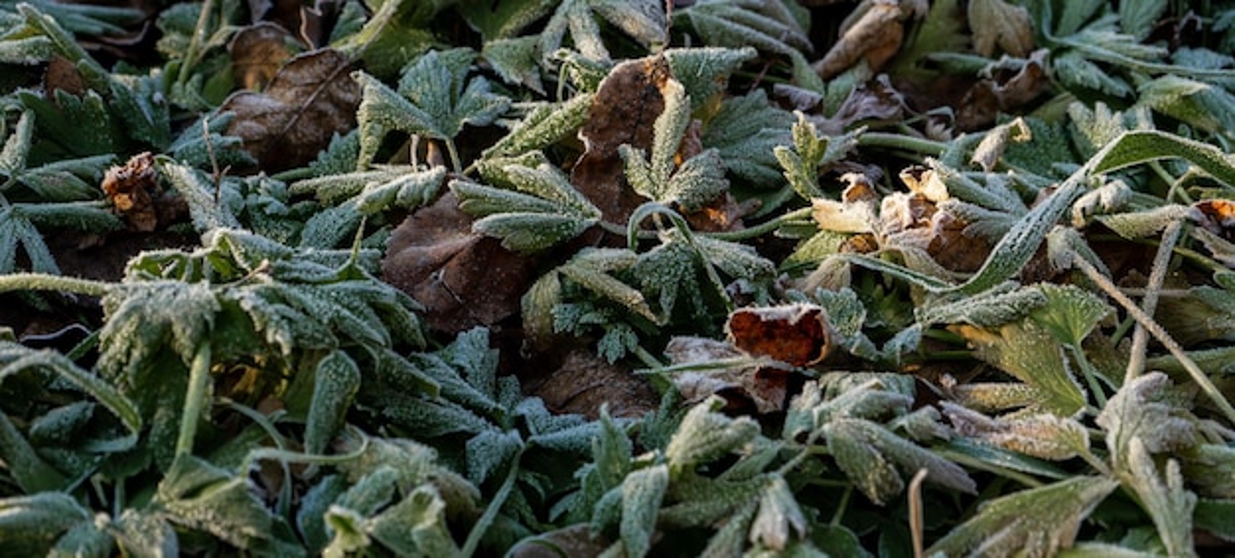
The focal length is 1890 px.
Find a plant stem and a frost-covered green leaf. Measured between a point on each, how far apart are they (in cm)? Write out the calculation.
Plant stem: pixel (1153, 298), depth ≈ 58.8 cm
Frost-covered green leaf: pixel (427, 103), depth ≈ 65.6 cm
Difference across the image ≈ 24.2 cm
Depth difference = 65.6 - 58.8 = 6.8 cm
Straight-line distance = sqrt(difference across the image^2 + depth difference^2) = sqrt(24.2^2 + 6.8^2) = 25.1 cm
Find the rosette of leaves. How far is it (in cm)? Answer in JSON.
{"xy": [253, 332], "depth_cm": 52.2}
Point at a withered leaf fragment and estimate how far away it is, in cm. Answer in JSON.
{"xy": [618, 129], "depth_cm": 63.7}
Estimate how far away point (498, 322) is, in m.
0.607
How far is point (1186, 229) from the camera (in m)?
0.613
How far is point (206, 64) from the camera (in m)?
0.725
